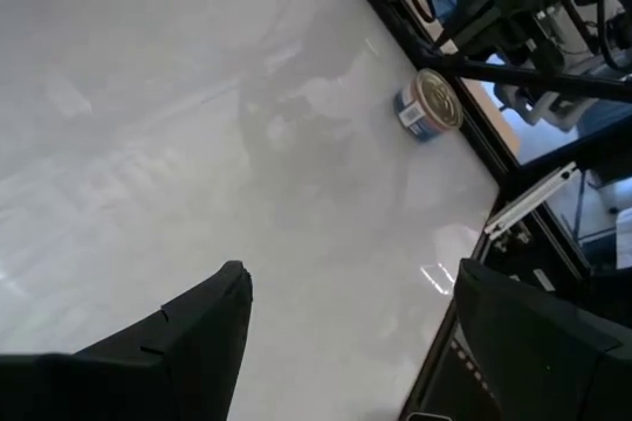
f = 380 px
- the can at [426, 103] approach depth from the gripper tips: 374 millimeters
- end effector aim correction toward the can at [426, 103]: 120 millimeters to the right, then 26 millimeters up
